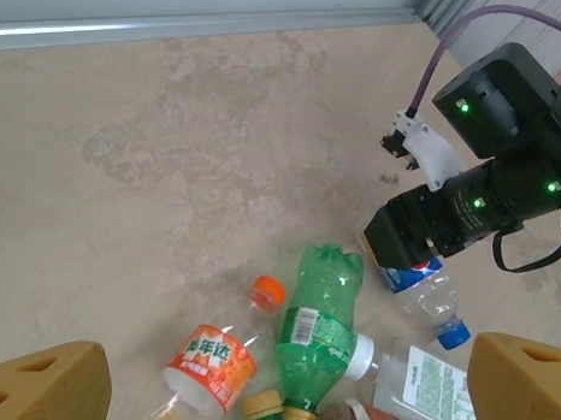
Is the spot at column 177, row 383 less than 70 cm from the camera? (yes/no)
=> yes
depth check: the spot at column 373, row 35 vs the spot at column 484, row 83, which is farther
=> the spot at column 373, row 35
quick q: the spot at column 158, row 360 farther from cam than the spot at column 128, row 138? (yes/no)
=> no
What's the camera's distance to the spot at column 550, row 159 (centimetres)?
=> approx. 32.5 cm
